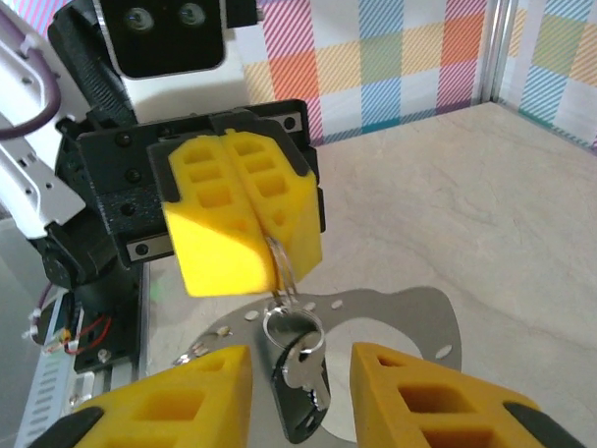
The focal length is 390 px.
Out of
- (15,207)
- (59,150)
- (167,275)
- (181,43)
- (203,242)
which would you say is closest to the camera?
(203,242)

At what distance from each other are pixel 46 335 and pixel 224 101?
452mm

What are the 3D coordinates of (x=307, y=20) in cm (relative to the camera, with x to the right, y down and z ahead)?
(1.6, -35.1, 65.8)

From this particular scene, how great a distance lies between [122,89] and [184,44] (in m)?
0.071

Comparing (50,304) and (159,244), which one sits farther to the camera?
(50,304)

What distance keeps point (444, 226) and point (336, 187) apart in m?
0.184

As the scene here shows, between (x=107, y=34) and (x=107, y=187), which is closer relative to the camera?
(x=107, y=34)

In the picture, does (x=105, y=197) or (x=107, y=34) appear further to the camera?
(x=105, y=197)

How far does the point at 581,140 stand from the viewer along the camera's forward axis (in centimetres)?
66.8

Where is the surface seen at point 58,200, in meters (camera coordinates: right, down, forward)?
(-0.237, -0.023, 0.375)

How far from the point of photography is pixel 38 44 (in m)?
0.264

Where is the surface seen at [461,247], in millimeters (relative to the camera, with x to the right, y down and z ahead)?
(209, 30, 497)

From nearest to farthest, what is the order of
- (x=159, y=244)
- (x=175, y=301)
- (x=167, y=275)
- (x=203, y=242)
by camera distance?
(x=203, y=242), (x=159, y=244), (x=175, y=301), (x=167, y=275)

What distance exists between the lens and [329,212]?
1.918 feet

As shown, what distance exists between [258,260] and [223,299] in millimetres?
393

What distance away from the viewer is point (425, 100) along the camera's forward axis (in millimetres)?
826

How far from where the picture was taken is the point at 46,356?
44.5 centimetres

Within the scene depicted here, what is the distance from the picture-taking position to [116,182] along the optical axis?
15.5 cm

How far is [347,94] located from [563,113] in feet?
1.281

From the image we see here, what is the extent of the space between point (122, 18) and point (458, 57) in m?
0.813

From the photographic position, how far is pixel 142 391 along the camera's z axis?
0.070 m

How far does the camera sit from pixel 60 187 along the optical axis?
1.230 ft

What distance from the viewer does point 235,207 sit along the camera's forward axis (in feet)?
0.379
